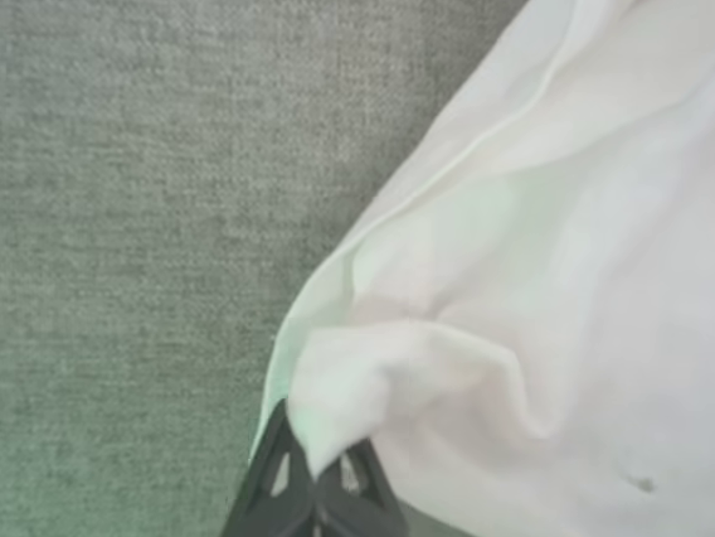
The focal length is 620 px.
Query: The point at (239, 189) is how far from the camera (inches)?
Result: 4.1
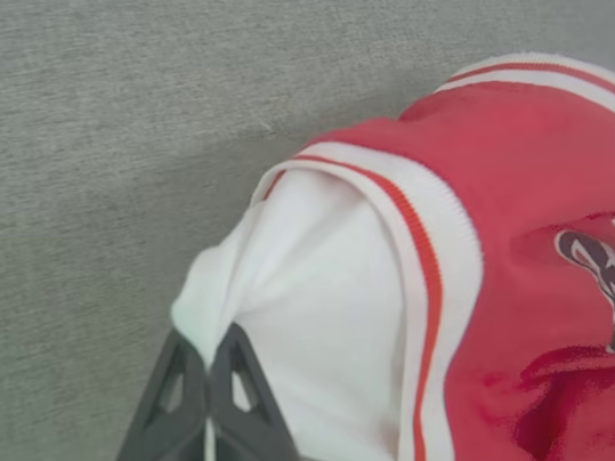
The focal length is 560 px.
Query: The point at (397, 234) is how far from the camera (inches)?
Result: 5.2
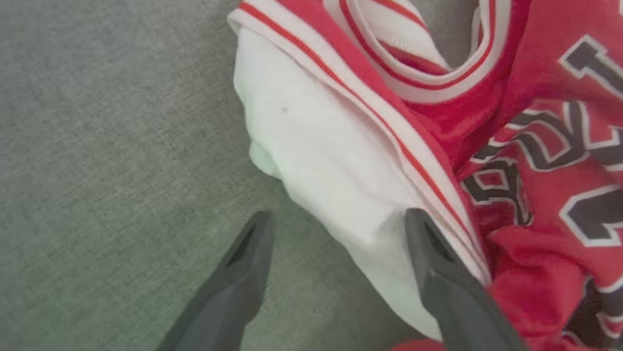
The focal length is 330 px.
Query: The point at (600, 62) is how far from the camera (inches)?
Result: 4.2
